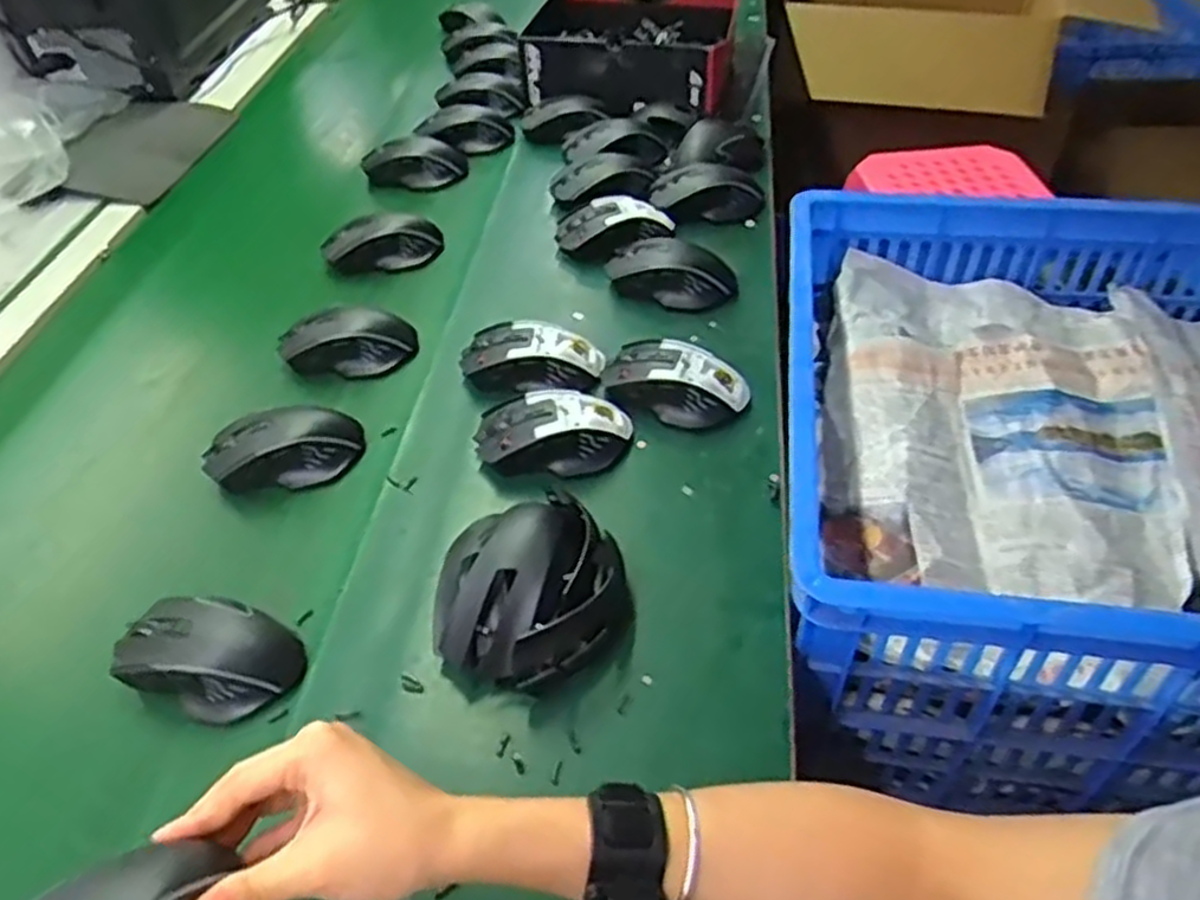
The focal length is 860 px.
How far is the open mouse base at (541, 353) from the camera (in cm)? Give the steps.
Edges: (460, 359), (604, 355)
Actual size ≈ 12.0 cm
Size in pixels = √((604 − 460)² + (359 − 355)²) = 144 px
Depth = focal length × actual size ÷ size in pixels = 860 × 12.0 ÷ 144 = 71.7 cm
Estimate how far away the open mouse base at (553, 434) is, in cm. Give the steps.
Edges: (475, 433), (633, 435)
Actual size ≈ 12.0 cm
Size in pixels = √((633 − 475)² + (435 − 433)²) = 158 px
Depth = focal length × actual size ÷ size in pixels = 860 × 12.0 ÷ 158 = 65.3 cm
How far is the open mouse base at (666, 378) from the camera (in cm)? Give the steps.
Edges: (609, 361), (744, 412)
Actual size ≈ 11.5 cm
Size in pixels = √((744 − 609)² + (412 − 361)²) = 144 px
Depth = focal length × actual size ÷ size in pixels = 860 × 11.5 ÷ 144 = 68.7 cm
